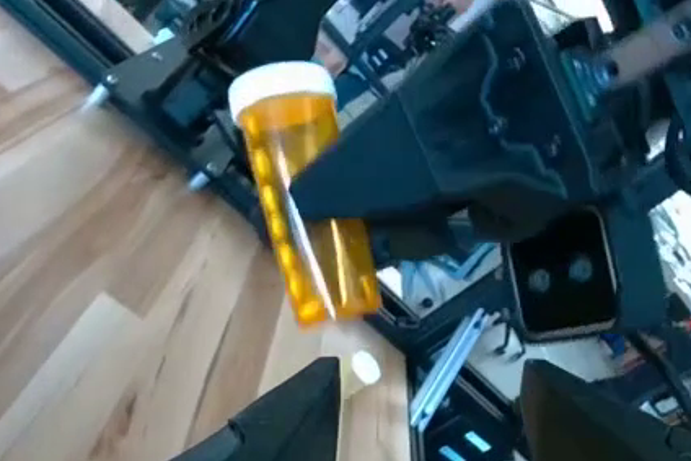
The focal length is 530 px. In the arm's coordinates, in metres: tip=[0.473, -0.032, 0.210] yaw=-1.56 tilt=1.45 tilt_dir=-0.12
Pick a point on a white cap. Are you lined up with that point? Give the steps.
White cap: pixel (284, 87)
Where the gripper would land if it went straight down: below the image
Error right in the image ~ -0.062 m
Error up in the image ~ 0.066 m
Image right, in the arm's axes = (cos(yaw), sin(yaw)) = (cos(-1.56), sin(-1.56)) = (0.011, -1.000)
Image up, in the arm's axes = (-sin(yaw), cos(yaw)) = (1.000, 0.011)
Move = error right * image right + error up * image up = -0.062 * (0.011, -1.000) + 0.066 * (1.000, 0.011) = (0.065, 0.063) m
Goal = tip + move = (0.473, -0.032) + (0.065, 0.063) = (0.538, 0.031) m
Length of the move = sqrt(0.065**2 + 0.063**2) = 0.091 m
Lined up (within 0.02 m)? 0.091 >= 0.02, so no
